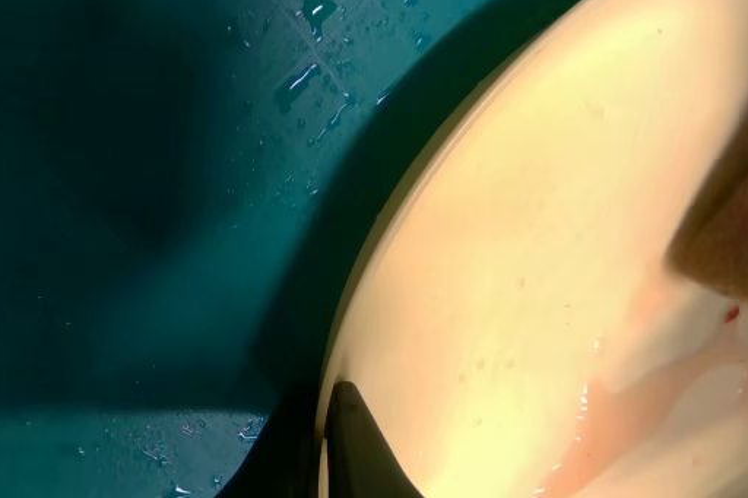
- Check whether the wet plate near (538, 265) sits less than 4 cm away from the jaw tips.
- nope
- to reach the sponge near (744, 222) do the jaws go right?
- yep
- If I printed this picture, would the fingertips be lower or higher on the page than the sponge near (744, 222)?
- lower
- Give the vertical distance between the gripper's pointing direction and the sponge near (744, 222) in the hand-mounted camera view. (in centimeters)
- up 2.6 cm
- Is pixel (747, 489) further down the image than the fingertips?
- yep
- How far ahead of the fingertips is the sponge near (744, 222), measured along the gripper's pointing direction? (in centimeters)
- 3.1 cm
